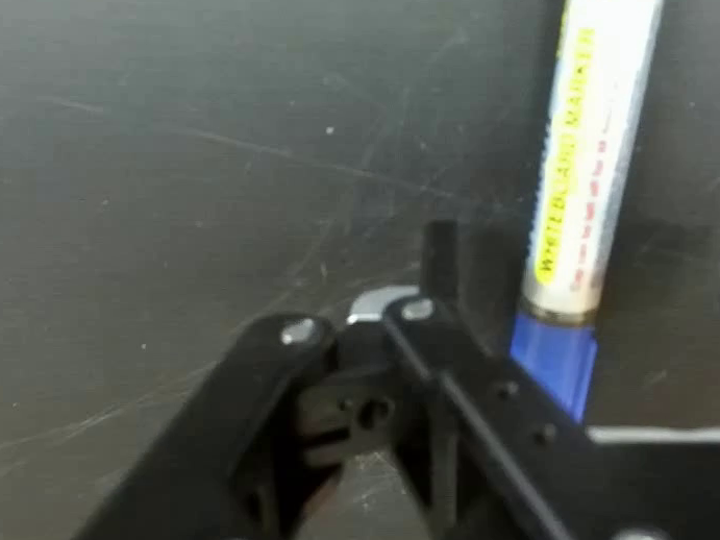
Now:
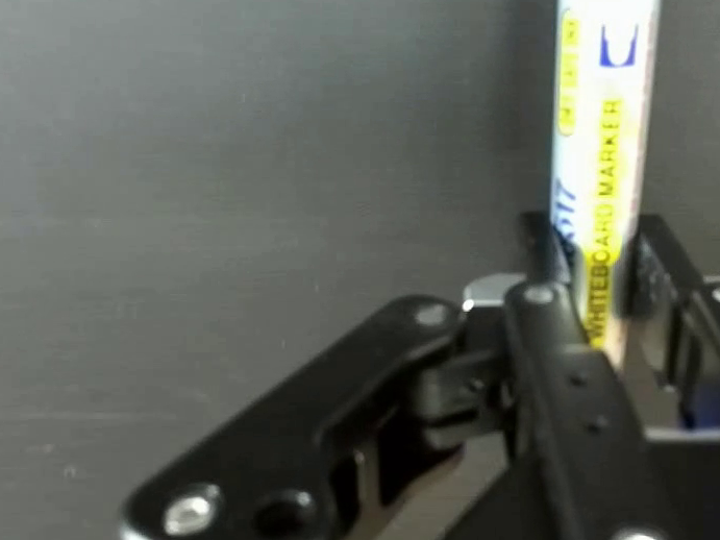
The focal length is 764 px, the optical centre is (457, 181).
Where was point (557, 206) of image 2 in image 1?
moved
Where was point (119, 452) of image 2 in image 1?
out of view
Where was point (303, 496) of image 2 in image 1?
on the gripper
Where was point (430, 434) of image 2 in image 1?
on the gripper
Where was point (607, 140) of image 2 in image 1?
moved
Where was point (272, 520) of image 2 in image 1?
on the gripper
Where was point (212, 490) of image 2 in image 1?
on the gripper
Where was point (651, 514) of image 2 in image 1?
on the gripper
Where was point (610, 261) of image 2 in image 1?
moved
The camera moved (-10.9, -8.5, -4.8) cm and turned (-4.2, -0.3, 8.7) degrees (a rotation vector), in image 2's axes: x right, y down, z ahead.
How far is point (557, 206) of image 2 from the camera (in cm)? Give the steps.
In image 1: it moved, so can't triangulate
Depth by eye ≈ 15.9 cm
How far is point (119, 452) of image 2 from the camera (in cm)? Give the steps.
In image 1: out of view, so can't triangulate
Depth by eye ≈ 21.0 cm
